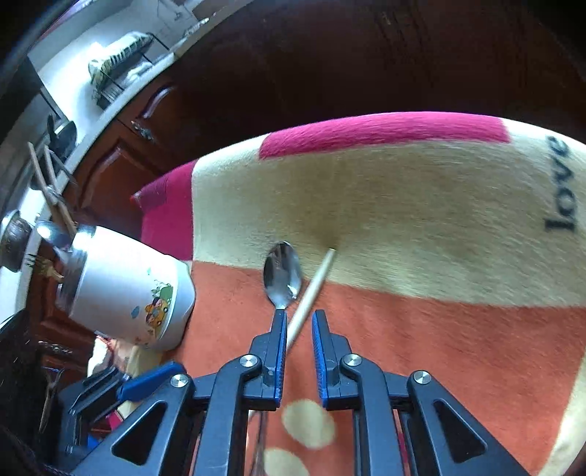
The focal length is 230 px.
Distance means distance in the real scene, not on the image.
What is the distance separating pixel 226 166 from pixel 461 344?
0.206 metres

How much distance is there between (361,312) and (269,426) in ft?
0.318

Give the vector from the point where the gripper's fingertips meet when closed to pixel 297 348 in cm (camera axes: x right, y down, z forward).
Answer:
(0.0, 1.9, 0.6)

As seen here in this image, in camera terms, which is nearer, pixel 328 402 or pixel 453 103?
pixel 328 402

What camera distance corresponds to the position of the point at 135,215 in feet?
2.133

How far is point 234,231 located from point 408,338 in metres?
0.151

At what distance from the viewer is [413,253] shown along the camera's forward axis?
0.108m

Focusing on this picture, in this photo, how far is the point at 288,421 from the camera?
116mm

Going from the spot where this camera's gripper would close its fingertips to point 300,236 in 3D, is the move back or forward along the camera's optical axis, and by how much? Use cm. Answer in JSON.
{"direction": "forward", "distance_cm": 2.3}

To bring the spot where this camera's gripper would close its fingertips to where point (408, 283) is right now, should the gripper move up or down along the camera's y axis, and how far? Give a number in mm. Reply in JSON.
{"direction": "up", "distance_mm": 24}

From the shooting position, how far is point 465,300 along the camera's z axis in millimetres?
90

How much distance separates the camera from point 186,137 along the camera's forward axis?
751mm

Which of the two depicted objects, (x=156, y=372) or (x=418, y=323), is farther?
(x=156, y=372)

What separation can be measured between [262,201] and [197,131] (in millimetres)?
898

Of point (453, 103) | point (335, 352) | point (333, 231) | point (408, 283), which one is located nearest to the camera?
point (335, 352)

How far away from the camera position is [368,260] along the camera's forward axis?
0.413ft

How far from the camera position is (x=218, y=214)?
7.47 inches

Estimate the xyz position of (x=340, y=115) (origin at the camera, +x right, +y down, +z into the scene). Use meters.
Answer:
(0.179, -0.571, 0.751)

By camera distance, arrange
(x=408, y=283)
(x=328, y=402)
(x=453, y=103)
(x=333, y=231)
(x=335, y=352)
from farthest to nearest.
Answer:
(x=453, y=103) → (x=333, y=231) → (x=408, y=283) → (x=335, y=352) → (x=328, y=402)

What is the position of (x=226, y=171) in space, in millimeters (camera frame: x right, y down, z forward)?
(-57, -74, 172)

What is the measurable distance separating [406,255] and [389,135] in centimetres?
6.6

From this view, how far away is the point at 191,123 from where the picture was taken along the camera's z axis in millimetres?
753

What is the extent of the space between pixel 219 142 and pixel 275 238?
0.967 meters

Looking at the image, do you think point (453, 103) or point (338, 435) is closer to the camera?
point (338, 435)

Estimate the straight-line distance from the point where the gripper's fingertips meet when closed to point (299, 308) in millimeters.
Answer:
14

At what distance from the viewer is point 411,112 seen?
9.6 cm

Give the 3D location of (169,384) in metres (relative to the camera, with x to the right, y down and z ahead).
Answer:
(-0.044, 0.043, 0.061)
